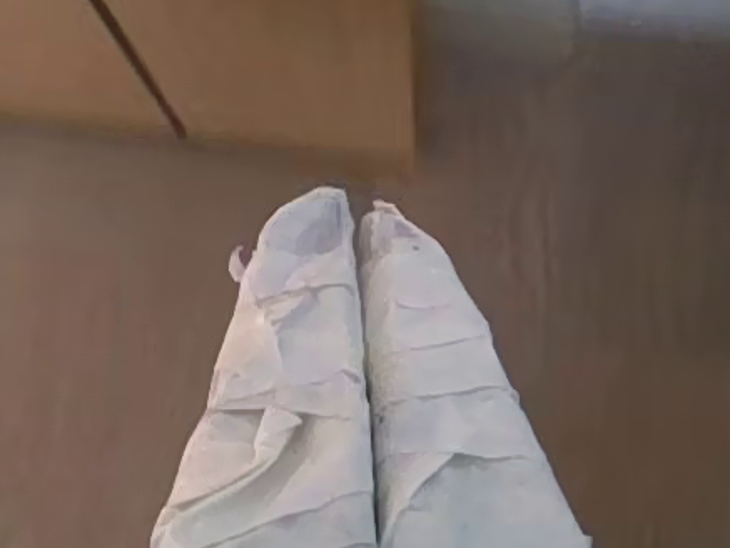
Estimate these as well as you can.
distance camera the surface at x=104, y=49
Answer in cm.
58.4 centimetres.
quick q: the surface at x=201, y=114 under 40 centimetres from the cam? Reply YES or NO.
NO.
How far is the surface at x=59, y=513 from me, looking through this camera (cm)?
68.8 centimetres.
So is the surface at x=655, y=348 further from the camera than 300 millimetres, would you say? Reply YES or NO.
YES.
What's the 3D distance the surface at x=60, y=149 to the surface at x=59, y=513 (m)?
0.249 metres.
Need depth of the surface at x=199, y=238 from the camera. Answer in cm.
72.1 centimetres.
